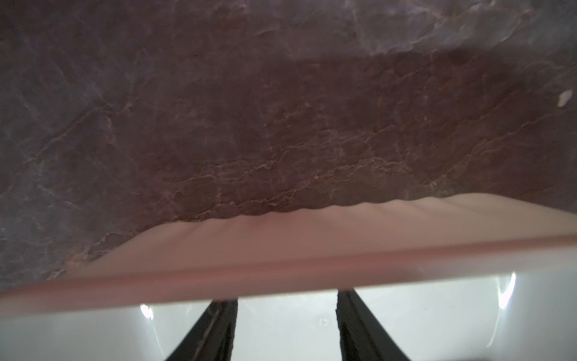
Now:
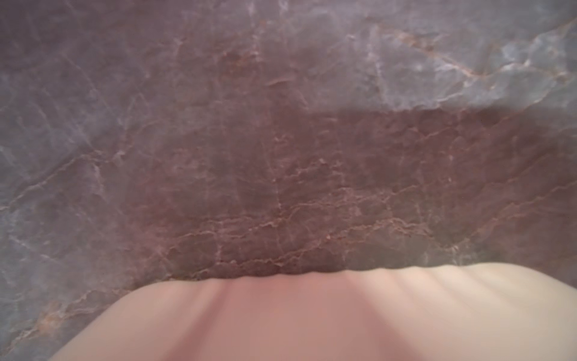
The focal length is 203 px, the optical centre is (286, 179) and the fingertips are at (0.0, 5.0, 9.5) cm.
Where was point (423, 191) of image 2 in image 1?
[401, 131]
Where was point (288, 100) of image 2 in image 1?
[274, 48]
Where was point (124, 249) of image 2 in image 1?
[136, 194]
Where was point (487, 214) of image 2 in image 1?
[462, 150]
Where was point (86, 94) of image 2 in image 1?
[96, 51]
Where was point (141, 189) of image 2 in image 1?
[148, 137]
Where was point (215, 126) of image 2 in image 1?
[211, 76]
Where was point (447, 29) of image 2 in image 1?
out of view
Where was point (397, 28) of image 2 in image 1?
out of view
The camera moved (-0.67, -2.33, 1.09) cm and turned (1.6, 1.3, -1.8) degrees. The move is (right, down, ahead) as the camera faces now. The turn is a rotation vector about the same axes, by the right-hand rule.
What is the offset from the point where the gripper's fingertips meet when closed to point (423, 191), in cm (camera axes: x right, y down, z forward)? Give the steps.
Same point in image 1: (401, 131)
Lens distortion: small
Without the rotation = (401, 131) rotated by (-1.6, -1.3, 1.8) degrees = (396, 141)
Parallax in y = 141 - 191 = -50 px
Pixels from centre = 141 - 179 = -38 px
Depth = (focal length × move down - pixels from centre × move ahead) / parallax = (203 × (-2.33) - (-38) × 1.09) / (-50) = (-472.99 - (-41.42)) / (-50) = -431.57 / (-50) = 8.6 cm
Right of the camera = (x - centre x) × depth / focal length = (423 - 286) × 8.6 / 203 = 5.8 cm
Down from the camera = (y - centre y) × depth / focal length = (191 - 179) × 8.6 / 203 = 0.5 cm
From the fingertips = (right, down, depth) - fingertips = (5.8, 0.5, 8.6) - (0.0, 5.0, 9.5) = (5.8, -4.5, -0.9) cm
Between the fingers? no
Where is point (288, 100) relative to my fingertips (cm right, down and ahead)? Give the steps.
Same point in image 1: (274, 48)
Lens distortion: small, but non-square pixels can throw off triangulation
Estimated depth ≈ 8.4 cm
Right of the camera ≈ 0.1 cm
Down from the camera ≈ -3.1 cm
From the fingertips = (right, down, depth) - fingertips = (0.1, -3.1, 8.4) - (0.0, 5.0, 9.5) = (0.1, -8.1, -1.1) cm
Between the fingers? no
